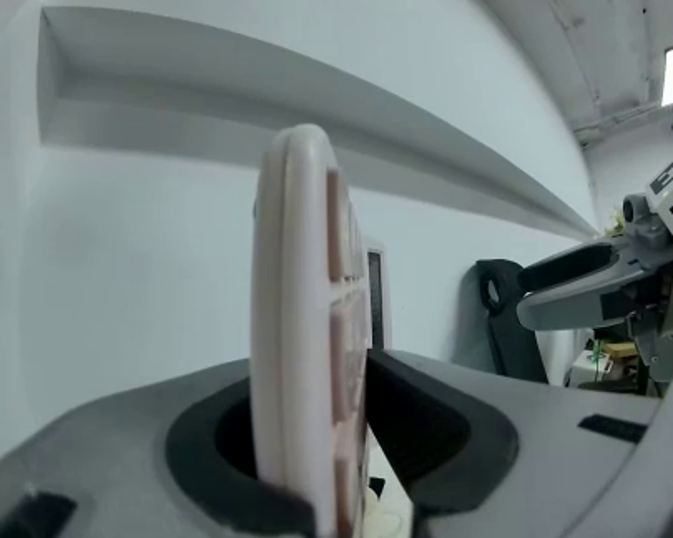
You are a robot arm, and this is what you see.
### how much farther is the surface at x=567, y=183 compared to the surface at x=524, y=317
124.7 centimeters

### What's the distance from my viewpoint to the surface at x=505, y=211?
101.3 centimeters

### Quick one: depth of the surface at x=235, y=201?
42.2 centimeters

